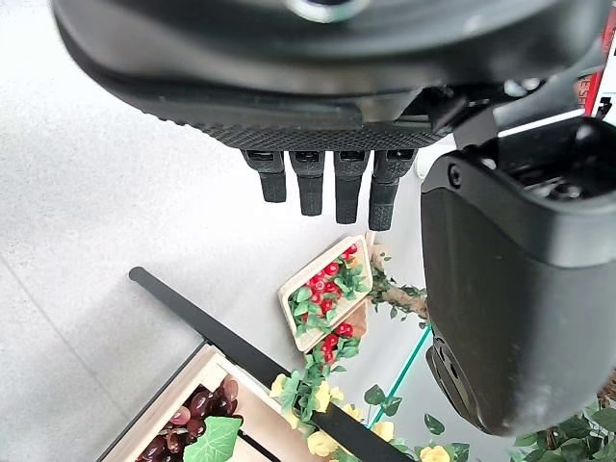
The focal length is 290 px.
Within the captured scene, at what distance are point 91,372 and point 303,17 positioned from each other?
2.687 feet

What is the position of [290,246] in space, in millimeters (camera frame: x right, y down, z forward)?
(-109, 19, 995)

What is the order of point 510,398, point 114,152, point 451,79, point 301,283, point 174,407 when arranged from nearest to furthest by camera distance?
point 451,79 < point 510,398 < point 174,407 < point 114,152 < point 301,283

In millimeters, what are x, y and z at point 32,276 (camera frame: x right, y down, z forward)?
(-505, 62, 507)

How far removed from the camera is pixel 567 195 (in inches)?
2.40

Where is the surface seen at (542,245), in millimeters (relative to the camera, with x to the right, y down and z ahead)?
(45, 1, 60)

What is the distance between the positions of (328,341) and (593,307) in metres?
1.252

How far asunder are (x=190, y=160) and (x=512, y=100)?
0.706m

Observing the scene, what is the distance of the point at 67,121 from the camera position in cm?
49.1

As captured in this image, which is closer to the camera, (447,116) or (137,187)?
(447,116)

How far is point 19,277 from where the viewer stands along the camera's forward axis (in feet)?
1.624

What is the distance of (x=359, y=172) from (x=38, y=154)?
0.594 m

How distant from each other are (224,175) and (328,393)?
0.576 metres

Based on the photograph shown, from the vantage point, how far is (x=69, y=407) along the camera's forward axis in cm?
60.7

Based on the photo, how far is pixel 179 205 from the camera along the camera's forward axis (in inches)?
26.41

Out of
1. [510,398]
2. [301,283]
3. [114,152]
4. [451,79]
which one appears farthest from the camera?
[301,283]

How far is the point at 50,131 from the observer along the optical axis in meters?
0.478

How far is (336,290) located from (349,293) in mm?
68

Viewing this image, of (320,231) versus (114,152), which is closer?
(114,152)

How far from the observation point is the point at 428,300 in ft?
0.374

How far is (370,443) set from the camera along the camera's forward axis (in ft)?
1.060

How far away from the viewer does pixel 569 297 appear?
0.208ft

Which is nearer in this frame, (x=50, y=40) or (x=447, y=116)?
(x=447, y=116)
